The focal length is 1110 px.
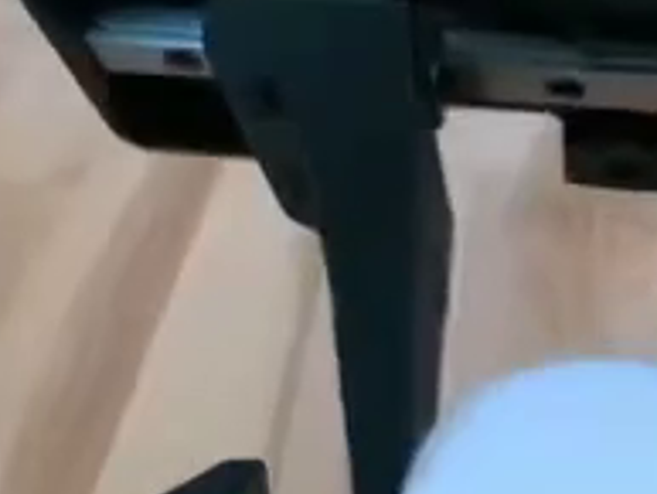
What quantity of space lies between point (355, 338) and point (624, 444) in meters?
0.038

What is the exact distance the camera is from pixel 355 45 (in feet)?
0.500

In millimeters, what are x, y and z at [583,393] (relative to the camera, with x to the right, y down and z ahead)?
(34, 20, 143)

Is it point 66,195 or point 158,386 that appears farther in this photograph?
point 66,195

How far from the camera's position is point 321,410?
329mm

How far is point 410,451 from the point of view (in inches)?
5.67

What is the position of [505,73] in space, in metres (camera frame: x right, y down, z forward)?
(0.028, -0.027, 0.171)

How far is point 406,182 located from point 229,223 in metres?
0.251

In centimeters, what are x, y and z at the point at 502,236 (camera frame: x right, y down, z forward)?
(6.5, -0.4, 40.2)

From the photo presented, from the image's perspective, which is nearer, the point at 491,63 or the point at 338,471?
the point at 491,63

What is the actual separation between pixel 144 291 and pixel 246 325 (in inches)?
1.44

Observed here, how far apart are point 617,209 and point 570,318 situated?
0.072 m

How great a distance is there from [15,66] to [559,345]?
0.256 metres

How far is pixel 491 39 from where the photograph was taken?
17.1 cm

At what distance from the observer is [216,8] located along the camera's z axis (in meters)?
0.157

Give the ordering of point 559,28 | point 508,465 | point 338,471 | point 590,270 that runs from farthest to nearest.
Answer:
point 590,270, point 338,471, point 559,28, point 508,465

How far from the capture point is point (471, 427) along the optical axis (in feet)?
0.464

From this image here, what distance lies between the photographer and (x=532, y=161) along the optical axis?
1.449 ft

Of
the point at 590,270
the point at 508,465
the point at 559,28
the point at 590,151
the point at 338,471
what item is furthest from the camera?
the point at 590,270

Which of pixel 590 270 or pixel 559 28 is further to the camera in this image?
pixel 590 270

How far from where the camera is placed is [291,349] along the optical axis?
0.350 m

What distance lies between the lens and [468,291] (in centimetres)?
37.6
